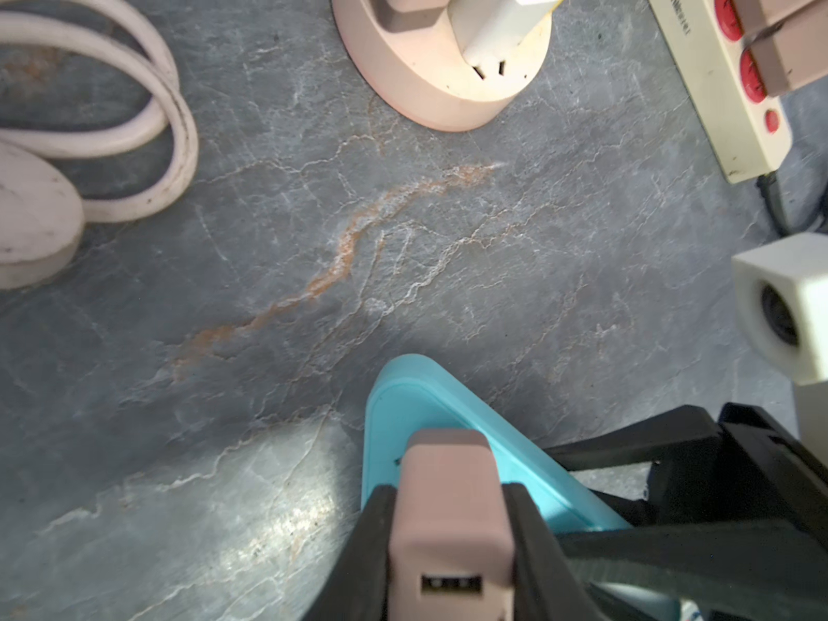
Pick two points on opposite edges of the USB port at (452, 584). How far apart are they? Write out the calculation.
True span ≈ 1.1 cm
Opposite edges: (421, 583), (481, 585)
Apparent span = √((481 - 421)² + (585 - 583)²) = 60 px
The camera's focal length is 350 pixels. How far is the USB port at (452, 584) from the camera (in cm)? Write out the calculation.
Depth = focal length · true span / apparent span = 350 · 1.1 / 60 = 6.4 cm
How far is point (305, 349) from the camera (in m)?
0.148
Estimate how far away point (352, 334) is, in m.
0.157
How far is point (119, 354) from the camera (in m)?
0.123
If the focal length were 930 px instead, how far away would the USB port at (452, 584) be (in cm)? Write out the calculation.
Depth = focal length · true span / apparent span = 930 · 1.1 / 60 = 17.1 cm
